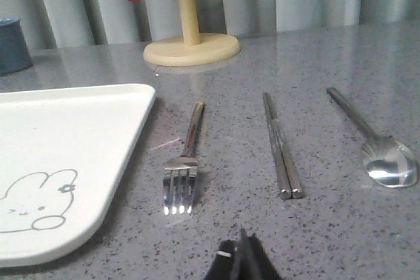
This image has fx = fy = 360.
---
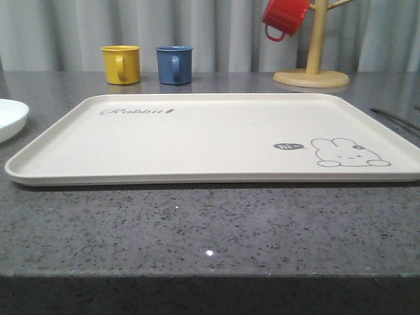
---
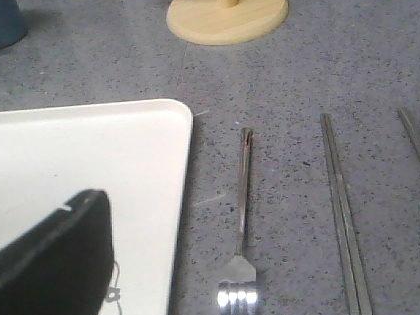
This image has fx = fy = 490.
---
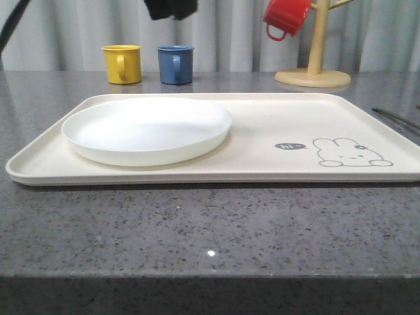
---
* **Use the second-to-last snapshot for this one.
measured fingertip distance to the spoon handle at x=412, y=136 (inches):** 12.7
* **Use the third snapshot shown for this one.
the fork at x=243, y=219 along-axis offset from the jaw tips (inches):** 8.1
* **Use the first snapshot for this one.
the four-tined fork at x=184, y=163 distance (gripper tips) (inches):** 5.7
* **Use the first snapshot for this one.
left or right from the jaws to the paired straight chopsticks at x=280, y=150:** right
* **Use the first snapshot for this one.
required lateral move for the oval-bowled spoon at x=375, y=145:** right
